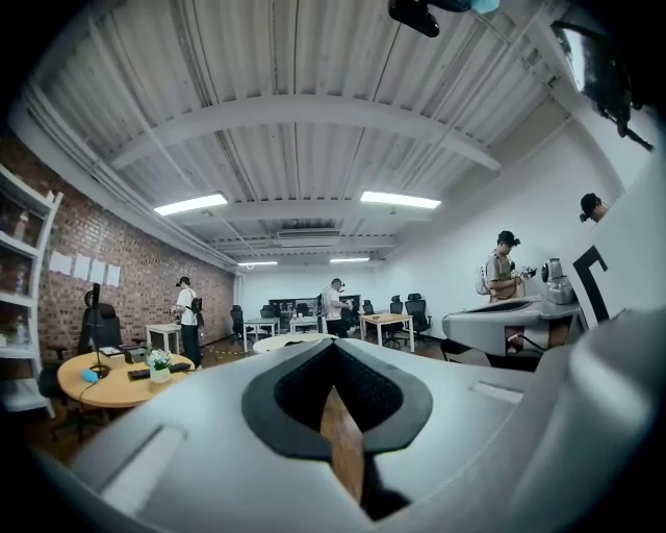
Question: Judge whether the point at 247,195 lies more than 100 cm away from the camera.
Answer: yes

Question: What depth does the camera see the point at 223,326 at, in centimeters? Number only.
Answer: 444.8

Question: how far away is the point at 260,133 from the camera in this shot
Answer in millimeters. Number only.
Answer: 1406

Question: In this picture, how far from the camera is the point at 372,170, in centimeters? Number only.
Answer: 213.2

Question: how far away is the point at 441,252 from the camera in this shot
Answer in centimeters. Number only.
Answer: 310.1

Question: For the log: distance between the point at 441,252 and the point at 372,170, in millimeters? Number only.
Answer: 2366

